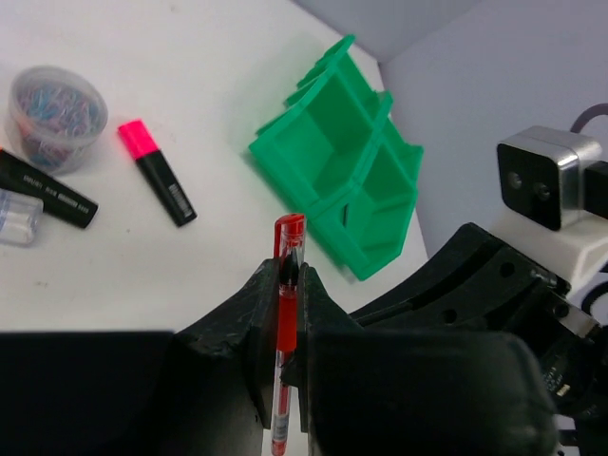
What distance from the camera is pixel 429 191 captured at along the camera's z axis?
2.627ft

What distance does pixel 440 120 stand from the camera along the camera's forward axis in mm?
789

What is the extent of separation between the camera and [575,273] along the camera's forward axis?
0.539ft

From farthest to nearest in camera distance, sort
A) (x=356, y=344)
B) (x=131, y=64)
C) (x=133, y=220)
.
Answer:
(x=131, y=64), (x=133, y=220), (x=356, y=344)

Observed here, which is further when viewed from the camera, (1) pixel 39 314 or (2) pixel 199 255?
(2) pixel 199 255

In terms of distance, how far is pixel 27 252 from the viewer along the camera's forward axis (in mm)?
261

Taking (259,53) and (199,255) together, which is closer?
(199,255)

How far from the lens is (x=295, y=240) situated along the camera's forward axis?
0.137 metres

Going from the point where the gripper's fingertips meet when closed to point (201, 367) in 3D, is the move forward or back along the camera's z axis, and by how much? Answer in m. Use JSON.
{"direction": "back", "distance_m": 0.106}

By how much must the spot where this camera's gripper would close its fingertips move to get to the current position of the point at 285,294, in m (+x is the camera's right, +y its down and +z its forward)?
(0.000, 0.005, -0.021)

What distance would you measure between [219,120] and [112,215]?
0.180 m

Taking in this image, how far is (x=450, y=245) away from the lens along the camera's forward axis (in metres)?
0.196

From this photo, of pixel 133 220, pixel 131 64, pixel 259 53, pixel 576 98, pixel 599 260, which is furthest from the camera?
pixel 576 98

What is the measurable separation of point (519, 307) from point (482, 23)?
30.46 inches

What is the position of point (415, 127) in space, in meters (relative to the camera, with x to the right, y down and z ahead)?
(0.247, -0.230, 0.824)

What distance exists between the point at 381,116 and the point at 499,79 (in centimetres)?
30.8

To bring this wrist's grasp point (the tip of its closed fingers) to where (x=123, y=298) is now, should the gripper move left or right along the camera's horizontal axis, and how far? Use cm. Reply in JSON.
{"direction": "left", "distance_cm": 14.1}

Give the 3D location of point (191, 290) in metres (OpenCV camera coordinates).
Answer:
(-0.106, 0.055, 0.350)

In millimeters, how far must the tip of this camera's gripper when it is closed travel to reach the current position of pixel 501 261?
99

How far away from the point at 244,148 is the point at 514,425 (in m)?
0.447

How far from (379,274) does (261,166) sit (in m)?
0.269

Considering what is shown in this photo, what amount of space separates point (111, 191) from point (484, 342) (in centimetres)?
34.0

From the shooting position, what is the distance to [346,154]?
541 millimetres

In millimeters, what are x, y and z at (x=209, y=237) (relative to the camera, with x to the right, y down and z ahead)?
(-96, 6, 380)

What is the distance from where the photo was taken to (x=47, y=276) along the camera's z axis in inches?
10.51

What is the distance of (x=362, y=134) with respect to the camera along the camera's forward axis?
1.799 ft

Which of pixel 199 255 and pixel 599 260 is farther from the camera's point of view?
pixel 199 255
